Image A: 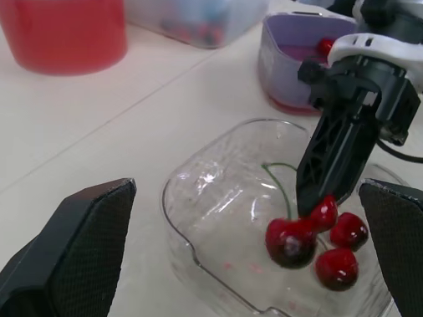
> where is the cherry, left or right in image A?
right
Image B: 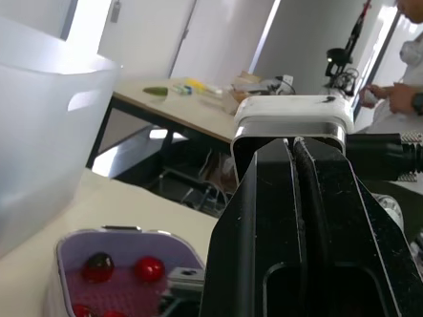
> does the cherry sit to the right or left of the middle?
left
